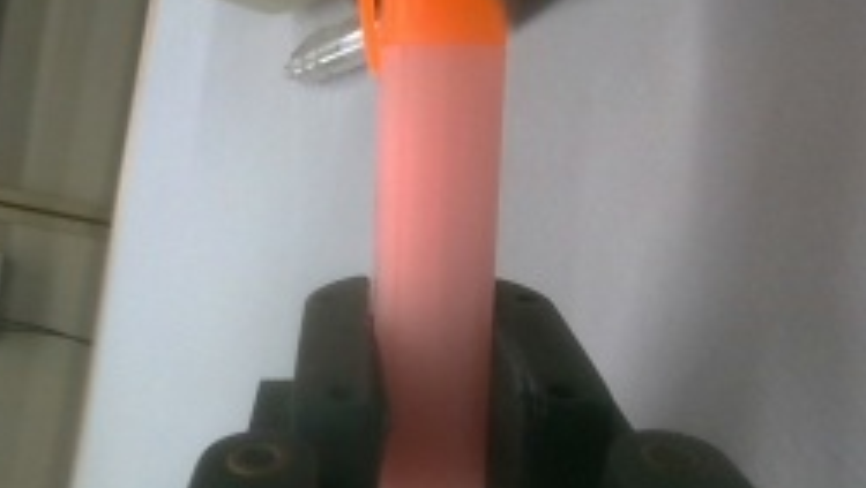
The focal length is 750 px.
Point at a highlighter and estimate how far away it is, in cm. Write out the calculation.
Position in the image: (434, 309)
Endpoints: (371, 281), (493, 277)
Apparent size = sqrt((493 - 371)^2 + (281 - 277)^2) = 122 px
Real size ≈ 1.4 cm
Depth = focal length * real size / apparent size = 750 * 1.4 / 122 = 8.6 cm
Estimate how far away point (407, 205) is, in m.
0.083
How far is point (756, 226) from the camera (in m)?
0.117
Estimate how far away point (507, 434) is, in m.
0.081
